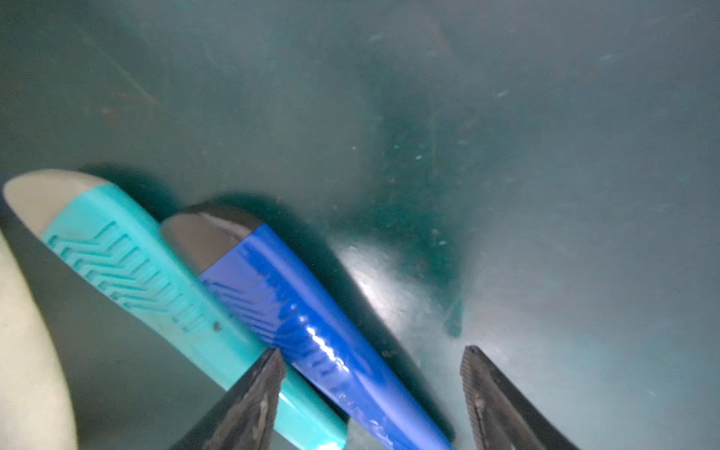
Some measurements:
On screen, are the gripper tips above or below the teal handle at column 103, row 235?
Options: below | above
below
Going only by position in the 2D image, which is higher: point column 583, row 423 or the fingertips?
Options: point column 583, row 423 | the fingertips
the fingertips
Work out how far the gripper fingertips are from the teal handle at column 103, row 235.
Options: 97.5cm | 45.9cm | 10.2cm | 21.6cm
10.2cm
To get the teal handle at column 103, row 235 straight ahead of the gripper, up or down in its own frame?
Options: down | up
up
